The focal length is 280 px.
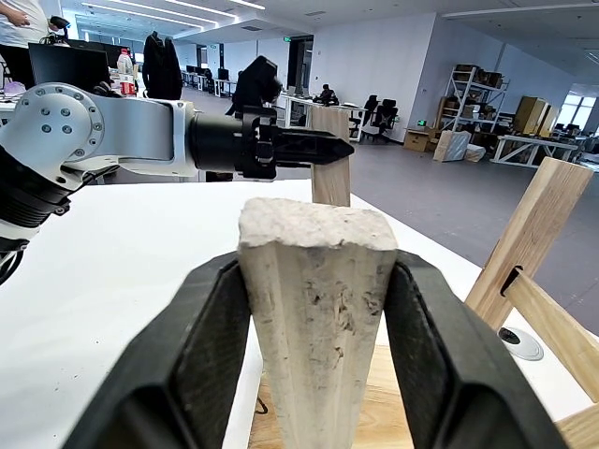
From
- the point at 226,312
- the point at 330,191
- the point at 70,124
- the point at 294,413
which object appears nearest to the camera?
the point at 226,312

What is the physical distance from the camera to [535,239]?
229mm

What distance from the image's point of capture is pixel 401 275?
7.6 cm

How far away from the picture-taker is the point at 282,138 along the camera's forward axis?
24.6cm

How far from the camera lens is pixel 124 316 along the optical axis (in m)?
0.34

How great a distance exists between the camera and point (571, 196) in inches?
8.50

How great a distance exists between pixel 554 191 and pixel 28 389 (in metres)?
0.48

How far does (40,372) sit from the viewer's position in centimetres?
27.3

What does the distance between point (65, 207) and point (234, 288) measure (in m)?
0.26

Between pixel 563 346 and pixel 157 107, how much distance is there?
1.100ft

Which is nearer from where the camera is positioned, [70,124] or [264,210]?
[264,210]

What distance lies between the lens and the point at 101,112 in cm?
20.8

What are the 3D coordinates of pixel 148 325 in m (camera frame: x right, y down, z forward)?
(-0.034, 0.019, 0.061)

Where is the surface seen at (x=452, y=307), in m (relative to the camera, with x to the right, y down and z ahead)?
(0.033, 0.015, 0.064)

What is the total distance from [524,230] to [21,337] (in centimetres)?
50.3

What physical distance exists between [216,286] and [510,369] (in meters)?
0.06

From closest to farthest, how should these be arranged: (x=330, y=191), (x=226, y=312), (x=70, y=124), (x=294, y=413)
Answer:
(x=226, y=312) < (x=294, y=413) < (x=70, y=124) < (x=330, y=191)

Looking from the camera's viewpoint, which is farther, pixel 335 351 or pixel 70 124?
pixel 70 124

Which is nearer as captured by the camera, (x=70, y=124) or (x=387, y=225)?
(x=387, y=225)

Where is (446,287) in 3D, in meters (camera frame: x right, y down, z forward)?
(0.034, 0.012, 0.069)

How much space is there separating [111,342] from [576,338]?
411 mm

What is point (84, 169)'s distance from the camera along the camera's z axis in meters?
0.23

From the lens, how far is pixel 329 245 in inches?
3.00
